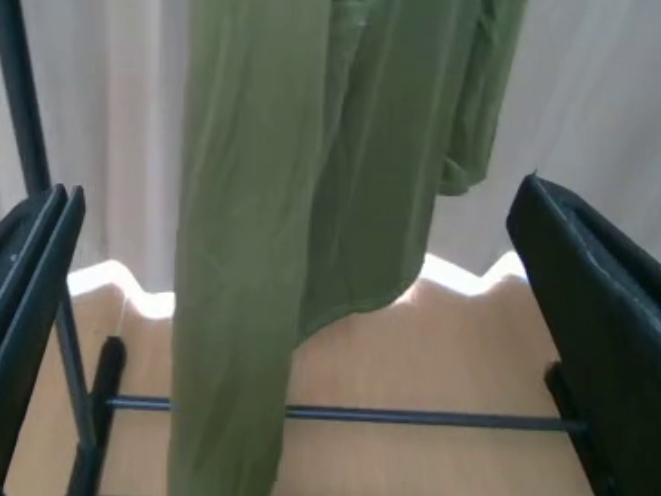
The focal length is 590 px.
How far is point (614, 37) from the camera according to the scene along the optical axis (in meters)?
0.792

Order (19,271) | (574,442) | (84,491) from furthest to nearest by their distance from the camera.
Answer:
(574,442) → (84,491) → (19,271)

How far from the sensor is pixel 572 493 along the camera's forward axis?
0.851 metres

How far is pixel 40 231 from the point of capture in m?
0.161

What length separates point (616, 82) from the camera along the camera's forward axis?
83.8 cm

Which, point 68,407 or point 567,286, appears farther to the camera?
point 68,407

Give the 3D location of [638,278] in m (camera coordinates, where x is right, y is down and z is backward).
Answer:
(0.081, 0.008, -0.167)

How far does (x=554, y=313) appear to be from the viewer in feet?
0.616

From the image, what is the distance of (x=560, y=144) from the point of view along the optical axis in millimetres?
899

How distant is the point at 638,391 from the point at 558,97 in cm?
77.3

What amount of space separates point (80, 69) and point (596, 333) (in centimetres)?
74.2

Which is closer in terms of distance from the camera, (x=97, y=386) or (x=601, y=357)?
(x=601, y=357)

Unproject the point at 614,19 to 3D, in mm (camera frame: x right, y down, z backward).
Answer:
(353, -288, -775)

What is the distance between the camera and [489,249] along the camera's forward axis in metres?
1.033

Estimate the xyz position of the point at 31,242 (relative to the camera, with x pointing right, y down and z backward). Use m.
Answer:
(-0.085, -0.001, -0.156)

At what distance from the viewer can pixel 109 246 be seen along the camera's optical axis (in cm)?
95.1

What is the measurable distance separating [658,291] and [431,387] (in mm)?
805

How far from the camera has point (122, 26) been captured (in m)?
0.701

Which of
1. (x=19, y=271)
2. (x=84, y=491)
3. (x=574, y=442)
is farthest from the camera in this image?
(x=574, y=442)

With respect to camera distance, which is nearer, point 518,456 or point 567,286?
point 567,286

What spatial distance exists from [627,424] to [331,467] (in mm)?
714

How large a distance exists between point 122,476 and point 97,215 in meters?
0.405

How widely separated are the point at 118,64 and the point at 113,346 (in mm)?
426
